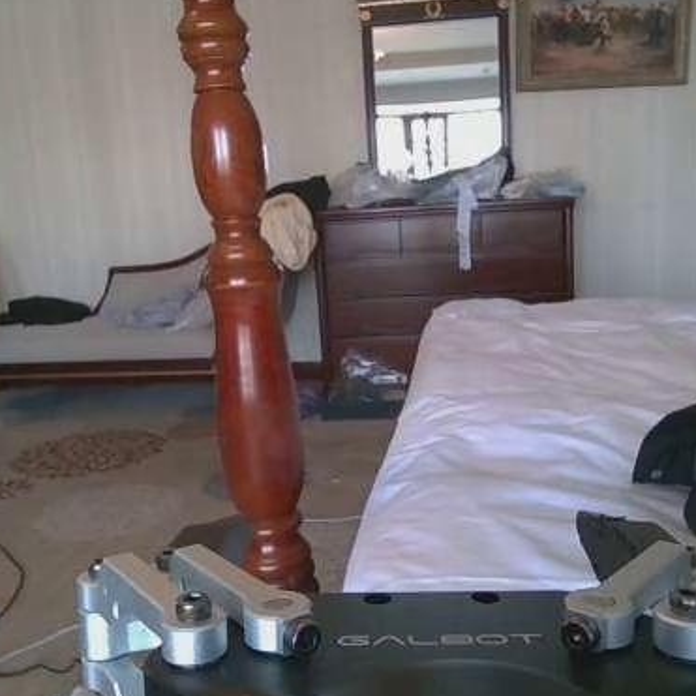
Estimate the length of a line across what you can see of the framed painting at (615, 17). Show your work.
Physical size ≈ 81.7 cm
Edge pixels: (516, 22), (690, 14)
Size in the image = √((690 − 516)² + (22 − 14)²) = 174 px
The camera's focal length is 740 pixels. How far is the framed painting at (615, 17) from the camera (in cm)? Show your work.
Depth = focal length × physical size ÷ size in the image = 740 × 81.7 ÷ 174 = 347.5 cm
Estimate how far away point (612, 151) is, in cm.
364.5
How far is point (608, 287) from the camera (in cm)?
378.4
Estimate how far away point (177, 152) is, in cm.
387.9
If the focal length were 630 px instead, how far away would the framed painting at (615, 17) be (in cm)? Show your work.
Depth = focal length × physical size ÷ size in the image = 630 × 81.7 ÷ 174 = 295.8 cm
